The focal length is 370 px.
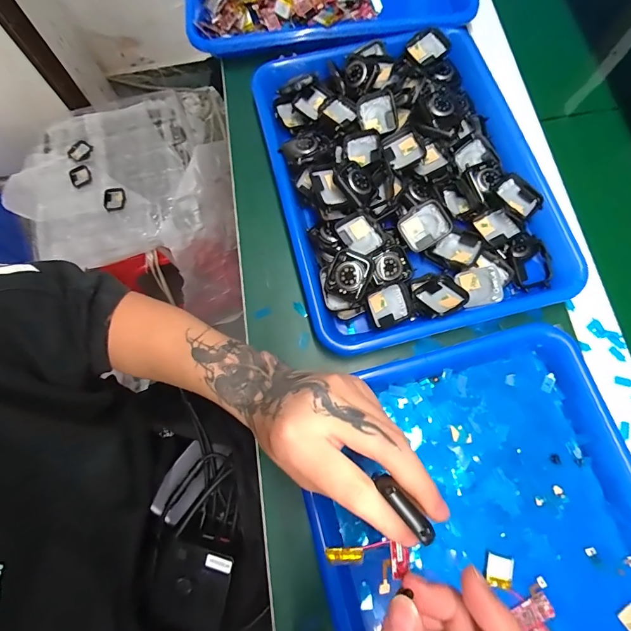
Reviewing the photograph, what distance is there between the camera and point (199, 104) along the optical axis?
4.344ft

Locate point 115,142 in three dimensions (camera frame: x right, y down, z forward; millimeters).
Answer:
(-404, -350, 743)

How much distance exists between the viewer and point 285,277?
358mm

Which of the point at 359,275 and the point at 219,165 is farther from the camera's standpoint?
the point at 219,165

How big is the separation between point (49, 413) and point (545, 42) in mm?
992

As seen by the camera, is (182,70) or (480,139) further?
(182,70)

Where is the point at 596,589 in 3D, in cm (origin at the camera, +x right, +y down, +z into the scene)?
(21.4, 20.8, 28.0)

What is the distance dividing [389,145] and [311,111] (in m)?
0.10

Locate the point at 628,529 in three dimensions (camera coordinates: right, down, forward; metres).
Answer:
(0.242, 0.165, 0.285)

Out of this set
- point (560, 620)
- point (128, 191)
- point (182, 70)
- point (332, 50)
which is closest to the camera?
point (560, 620)

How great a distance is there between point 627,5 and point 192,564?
1067mm

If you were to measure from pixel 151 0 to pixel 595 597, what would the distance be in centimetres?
156.2

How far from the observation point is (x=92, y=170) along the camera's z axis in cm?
73.3

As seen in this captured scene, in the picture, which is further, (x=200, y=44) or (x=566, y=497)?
(x=200, y=44)

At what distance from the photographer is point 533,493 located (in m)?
0.30

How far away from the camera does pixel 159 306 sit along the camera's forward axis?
13.36 inches

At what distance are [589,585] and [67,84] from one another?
4.818ft

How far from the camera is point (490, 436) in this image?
309mm

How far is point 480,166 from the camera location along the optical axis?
355 mm

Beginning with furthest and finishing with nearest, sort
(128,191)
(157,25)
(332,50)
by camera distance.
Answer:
(157,25)
(128,191)
(332,50)

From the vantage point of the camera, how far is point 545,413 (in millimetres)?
314

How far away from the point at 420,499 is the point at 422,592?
0.04 metres

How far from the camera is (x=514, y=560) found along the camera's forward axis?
283 millimetres
